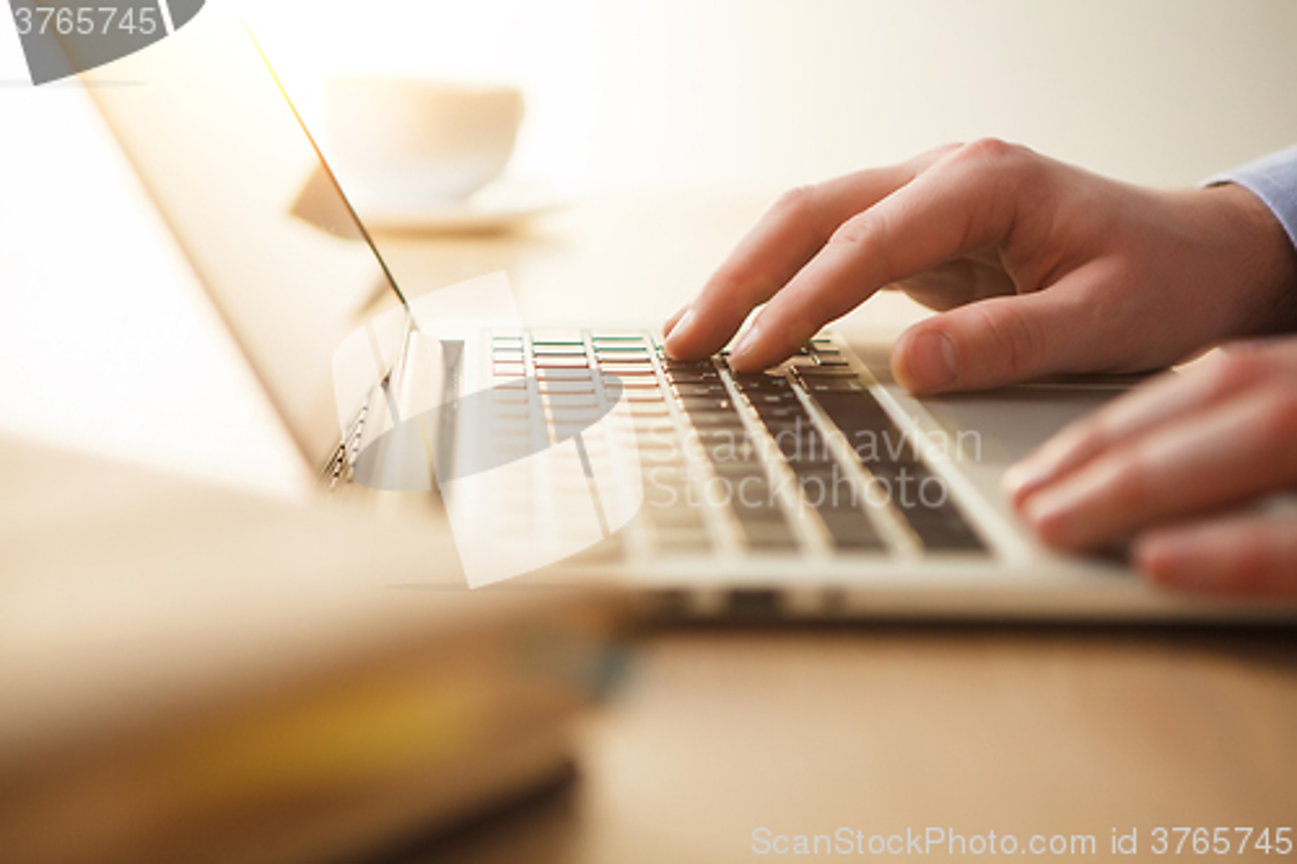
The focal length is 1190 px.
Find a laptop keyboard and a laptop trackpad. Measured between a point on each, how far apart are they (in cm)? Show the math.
Laptop keyboard: pixel (745, 450), depth ≈ 27.5 cm
Laptop trackpad: pixel (1015, 416), depth ≈ 31.0 cm
Offset in the image plane ≈ 7.3 cm
Depth offset = 31.0 - 27.5 = 3.5 cm
Distance = √(offset in the image plane² + depth offset²) = √(7.3² + 3.5²) = 8.1 cm
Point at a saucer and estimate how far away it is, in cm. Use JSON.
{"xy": [457, 211], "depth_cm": 60.2}
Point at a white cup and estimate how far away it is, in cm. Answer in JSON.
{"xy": [418, 136], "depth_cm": 56.6}
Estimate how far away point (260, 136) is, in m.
0.32
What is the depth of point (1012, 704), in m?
0.22
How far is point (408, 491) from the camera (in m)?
0.26
